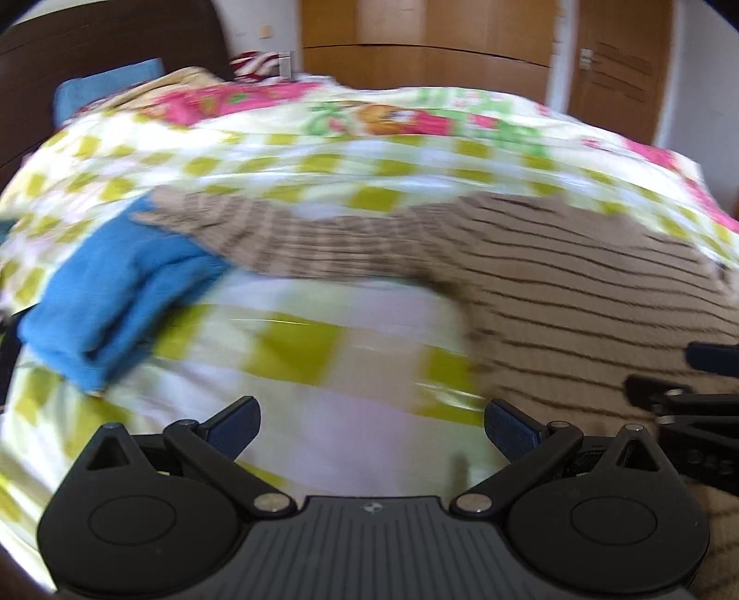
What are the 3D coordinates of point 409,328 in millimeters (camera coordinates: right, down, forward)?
(25, 6, 227)

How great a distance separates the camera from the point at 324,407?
0.18 meters

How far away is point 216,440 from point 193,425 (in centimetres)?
1.0

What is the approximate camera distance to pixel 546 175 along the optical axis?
439 millimetres

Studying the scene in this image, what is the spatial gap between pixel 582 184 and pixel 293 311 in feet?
1.52

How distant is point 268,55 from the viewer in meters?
1.19

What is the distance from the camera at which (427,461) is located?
16.1cm

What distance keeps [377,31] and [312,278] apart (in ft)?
7.22

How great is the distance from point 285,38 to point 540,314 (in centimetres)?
230.6

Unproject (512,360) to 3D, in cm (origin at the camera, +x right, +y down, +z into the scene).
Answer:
(8.9, 2.6, 20.5)

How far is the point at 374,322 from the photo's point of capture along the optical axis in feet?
0.76

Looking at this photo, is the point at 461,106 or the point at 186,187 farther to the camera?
the point at 461,106

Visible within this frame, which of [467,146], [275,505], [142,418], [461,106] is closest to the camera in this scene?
[275,505]

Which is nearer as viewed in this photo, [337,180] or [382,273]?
[382,273]

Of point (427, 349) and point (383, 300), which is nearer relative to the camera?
point (427, 349)

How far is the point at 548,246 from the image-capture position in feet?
1.01

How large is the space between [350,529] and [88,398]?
9.08 inches

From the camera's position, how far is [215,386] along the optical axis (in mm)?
190

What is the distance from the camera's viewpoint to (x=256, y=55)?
3.903 feet

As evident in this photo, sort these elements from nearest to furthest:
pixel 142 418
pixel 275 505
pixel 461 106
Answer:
pixel 275 505, pixel 142 418, pixel 461 106

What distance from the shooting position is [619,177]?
0.45 meters

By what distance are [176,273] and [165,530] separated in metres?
0.22

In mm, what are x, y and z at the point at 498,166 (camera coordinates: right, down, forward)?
(187, -227, 450)
